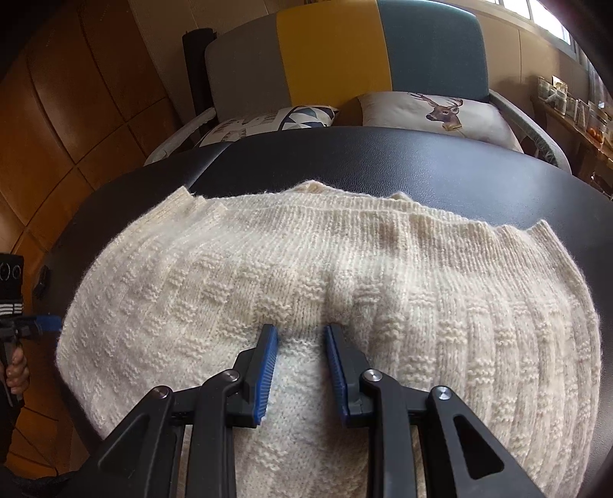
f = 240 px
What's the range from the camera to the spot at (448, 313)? Its depth is about 3.8 inches.
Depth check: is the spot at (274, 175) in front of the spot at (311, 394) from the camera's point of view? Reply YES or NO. NO
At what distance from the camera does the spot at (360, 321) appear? The spot at (360, 321) sits about 4.2 inches away.
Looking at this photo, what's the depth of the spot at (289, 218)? 6.7 inches from the camera.
